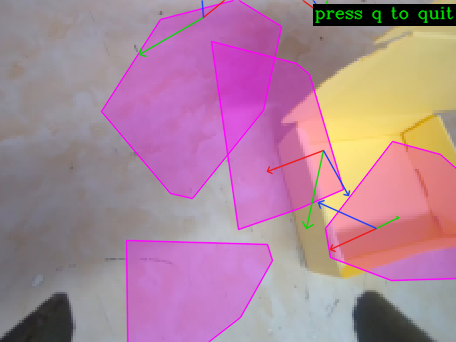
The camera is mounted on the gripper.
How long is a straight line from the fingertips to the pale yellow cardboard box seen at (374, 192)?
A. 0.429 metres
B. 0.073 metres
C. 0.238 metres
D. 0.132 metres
C
